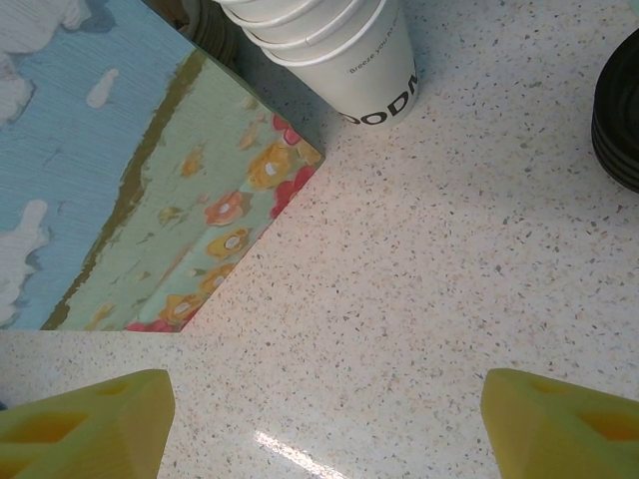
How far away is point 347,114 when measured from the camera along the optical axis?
286 millimetres

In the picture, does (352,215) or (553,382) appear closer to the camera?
(553,382)

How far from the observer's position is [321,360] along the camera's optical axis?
0.291 metres

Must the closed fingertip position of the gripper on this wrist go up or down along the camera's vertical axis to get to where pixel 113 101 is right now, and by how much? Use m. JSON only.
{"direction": "up", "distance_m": 0.105}

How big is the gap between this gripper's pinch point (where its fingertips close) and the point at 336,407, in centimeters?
20.3

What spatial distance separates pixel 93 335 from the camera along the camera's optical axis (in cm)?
41.6

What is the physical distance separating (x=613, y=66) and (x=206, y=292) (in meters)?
0.320

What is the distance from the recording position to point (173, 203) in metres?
0.254

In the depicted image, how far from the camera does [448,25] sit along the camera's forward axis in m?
0.301

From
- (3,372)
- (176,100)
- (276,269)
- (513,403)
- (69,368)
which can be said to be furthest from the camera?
(3,372)

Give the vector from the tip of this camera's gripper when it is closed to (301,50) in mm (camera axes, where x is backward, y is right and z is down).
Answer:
(-113, -12, -137)

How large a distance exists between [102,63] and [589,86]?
0.923 feet

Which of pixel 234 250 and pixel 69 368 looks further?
pixel 69 368

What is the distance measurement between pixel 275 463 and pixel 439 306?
170 millimetres

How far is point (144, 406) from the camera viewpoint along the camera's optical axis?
8.0 cm

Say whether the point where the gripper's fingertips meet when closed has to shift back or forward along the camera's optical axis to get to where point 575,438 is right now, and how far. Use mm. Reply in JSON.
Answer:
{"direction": "back", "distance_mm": 32}

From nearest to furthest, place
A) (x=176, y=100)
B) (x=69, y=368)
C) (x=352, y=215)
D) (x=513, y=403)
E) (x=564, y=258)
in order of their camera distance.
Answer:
(x=513, y=403), (x=176, y=100), (x=564, y=258), (x=352, y=215), (x=69, y=368)

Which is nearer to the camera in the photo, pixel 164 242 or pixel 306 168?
pixel 164 242

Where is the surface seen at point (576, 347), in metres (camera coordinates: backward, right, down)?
(-0.221, 0.146, 0.060)

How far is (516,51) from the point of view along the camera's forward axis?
0.895ft

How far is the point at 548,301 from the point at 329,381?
155 mm

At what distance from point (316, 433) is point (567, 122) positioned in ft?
0.891

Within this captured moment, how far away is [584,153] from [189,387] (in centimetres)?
35.0

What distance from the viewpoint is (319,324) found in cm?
29.8

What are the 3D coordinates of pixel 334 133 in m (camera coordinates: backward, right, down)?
(-0.328, 0.012, -0.093)

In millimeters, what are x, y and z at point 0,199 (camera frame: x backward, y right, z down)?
(-184, -152, -21)

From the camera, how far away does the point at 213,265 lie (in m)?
0.326
